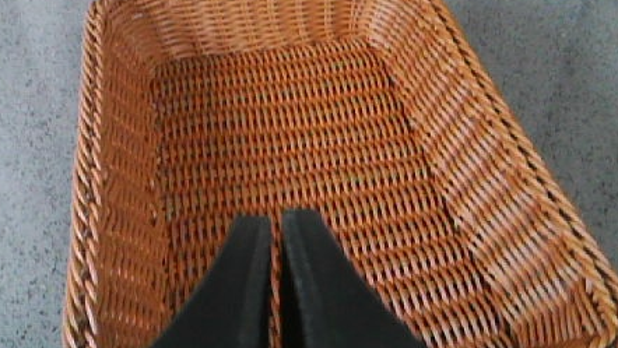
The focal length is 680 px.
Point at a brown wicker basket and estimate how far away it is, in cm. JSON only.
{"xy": [257, 88], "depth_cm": 49.0}
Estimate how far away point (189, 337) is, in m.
0.075
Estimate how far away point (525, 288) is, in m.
0.346
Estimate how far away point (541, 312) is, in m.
0.334
